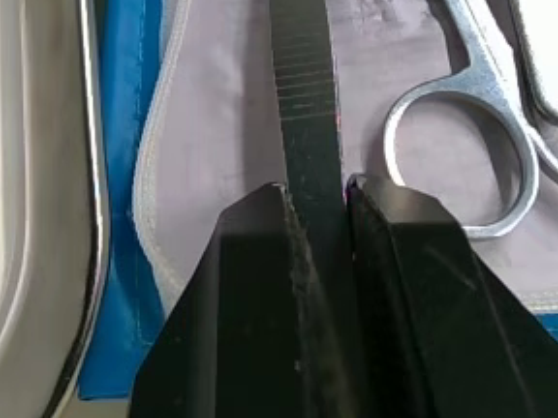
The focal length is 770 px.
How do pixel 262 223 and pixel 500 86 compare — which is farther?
pixel 500 86

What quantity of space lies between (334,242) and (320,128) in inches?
0.71

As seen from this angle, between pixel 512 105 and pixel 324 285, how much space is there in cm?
5.1

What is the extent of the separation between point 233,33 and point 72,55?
3.3cm

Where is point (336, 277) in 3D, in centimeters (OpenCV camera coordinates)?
(0.7, 0.8, 9.4)

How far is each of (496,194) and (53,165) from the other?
2.71 inches

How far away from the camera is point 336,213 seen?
10.0 cm

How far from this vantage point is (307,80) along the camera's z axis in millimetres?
111

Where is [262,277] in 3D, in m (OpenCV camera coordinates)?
(-0.002, 0.007, 0.074)

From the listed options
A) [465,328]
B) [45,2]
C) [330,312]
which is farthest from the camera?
[45,2]

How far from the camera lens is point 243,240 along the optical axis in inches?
3.15

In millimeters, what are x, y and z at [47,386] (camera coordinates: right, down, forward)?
(-30, 23, 100)

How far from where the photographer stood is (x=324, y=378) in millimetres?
86

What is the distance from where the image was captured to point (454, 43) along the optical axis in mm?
129

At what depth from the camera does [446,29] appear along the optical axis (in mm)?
129

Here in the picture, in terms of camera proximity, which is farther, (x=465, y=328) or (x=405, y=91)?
(x=405, y=91)

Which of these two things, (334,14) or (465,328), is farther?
(334,14)

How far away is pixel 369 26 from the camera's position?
13.0 centimetres

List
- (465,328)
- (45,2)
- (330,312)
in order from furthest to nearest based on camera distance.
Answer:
(45,2), (330,312), (465,328)

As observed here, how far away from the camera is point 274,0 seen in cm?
12.0

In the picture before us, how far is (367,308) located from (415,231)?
0.011 metres

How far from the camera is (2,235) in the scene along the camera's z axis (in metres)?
0.127
